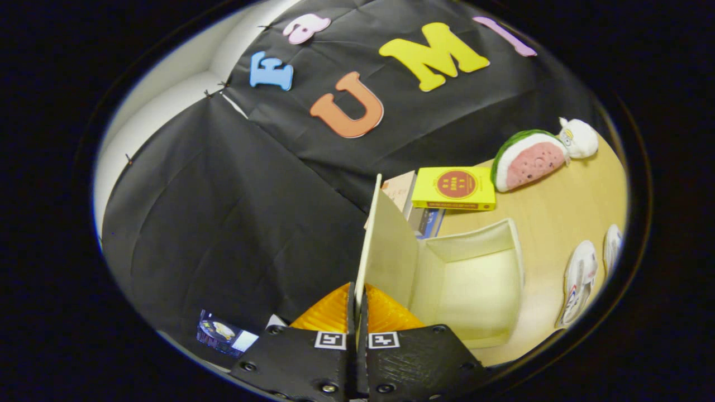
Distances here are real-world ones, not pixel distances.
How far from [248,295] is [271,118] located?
3.634ft

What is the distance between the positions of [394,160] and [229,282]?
109.7 centimetres

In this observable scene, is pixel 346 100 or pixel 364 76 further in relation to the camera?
pixel 346 100

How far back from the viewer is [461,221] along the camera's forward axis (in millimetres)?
522

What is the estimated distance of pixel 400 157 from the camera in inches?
32.74

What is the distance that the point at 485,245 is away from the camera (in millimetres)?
327

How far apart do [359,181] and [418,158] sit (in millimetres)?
371

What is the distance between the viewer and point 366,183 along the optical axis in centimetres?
102.5

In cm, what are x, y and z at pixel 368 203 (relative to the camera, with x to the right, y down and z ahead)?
(3.6, -0.7, 114.2)

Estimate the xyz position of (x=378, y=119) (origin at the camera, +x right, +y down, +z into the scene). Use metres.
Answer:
(0.070, -0.434, 0.720)

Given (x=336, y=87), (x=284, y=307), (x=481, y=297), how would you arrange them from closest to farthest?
(x=481, y=297) < (x=336, y=87) < (x=284, y=307)

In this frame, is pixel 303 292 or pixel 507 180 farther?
pixel 303 292

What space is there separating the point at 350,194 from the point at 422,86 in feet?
2.669

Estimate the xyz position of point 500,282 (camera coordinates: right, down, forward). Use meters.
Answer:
(0.315, 0.205, 0.277)

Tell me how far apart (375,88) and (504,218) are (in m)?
0.736

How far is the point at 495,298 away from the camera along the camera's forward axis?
0.847 ft

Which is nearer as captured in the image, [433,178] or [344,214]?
[433,178]

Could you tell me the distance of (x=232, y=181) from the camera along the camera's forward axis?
0.710 m

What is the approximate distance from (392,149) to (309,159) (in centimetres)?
47.9

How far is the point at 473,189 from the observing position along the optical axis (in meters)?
0.486

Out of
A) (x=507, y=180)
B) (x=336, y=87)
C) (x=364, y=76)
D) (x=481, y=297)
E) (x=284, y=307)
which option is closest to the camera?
(x=481, y=297)

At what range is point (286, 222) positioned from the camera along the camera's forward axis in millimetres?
878

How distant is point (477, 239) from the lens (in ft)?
1.045
